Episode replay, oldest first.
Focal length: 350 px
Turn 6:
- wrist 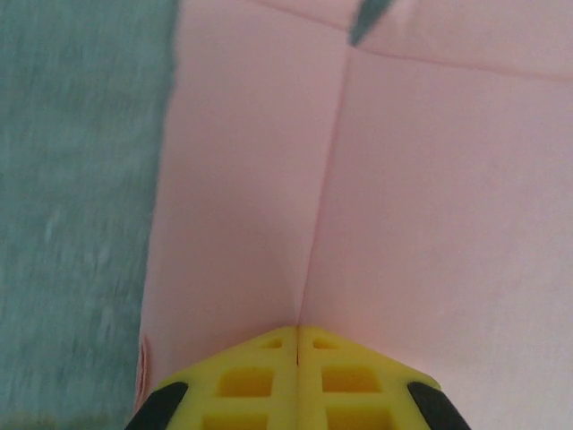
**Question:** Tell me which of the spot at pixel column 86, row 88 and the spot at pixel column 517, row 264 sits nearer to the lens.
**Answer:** the spot at pixel column 86, row 88

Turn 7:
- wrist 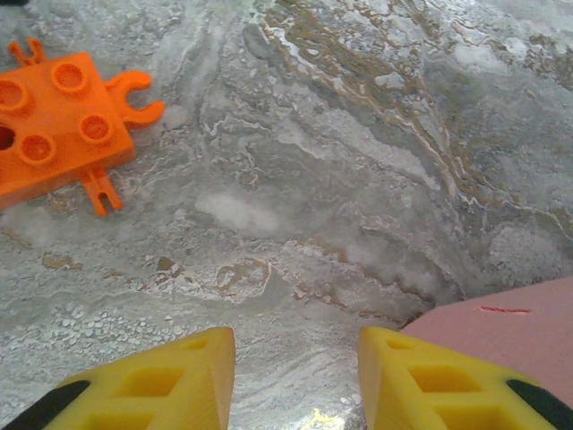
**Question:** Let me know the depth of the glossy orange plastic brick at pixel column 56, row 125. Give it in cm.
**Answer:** 10.2 cm

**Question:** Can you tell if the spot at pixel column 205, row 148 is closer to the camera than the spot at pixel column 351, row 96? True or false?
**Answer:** true

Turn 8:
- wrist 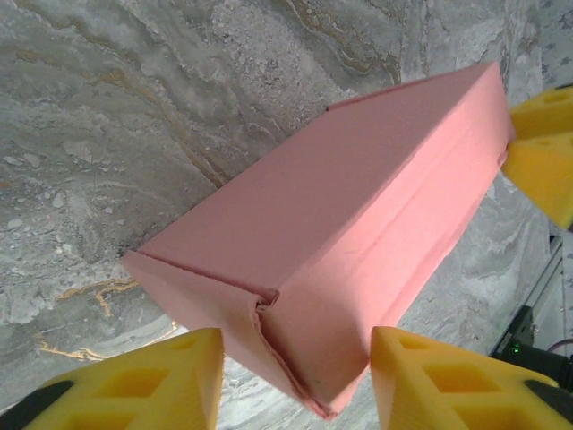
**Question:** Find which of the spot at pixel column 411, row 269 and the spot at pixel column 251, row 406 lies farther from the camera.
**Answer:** the spot at pixel column 251, row 406

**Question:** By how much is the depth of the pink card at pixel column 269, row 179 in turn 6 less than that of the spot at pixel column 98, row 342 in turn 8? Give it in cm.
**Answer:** 5.9 cm

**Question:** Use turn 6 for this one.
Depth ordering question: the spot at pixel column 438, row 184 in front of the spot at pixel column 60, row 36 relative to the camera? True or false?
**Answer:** false

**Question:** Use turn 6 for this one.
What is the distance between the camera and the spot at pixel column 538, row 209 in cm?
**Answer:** 10.5 cm

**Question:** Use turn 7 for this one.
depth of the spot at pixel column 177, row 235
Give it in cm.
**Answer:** 13.1 cm

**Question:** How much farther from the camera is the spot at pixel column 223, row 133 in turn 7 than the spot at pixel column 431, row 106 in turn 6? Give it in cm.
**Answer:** 4.5 cm

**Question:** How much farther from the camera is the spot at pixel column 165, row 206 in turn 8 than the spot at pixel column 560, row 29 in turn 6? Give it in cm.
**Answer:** 6.5 cm

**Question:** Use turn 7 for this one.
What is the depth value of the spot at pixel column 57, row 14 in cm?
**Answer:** 12.0 cm

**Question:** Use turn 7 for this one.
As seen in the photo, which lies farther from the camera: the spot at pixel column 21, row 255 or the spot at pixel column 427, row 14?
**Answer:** the spot at pixel column 427, row 14

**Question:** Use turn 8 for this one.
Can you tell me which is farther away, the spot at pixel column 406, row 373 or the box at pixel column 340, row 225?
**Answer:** the box at pixel column 340, row 225

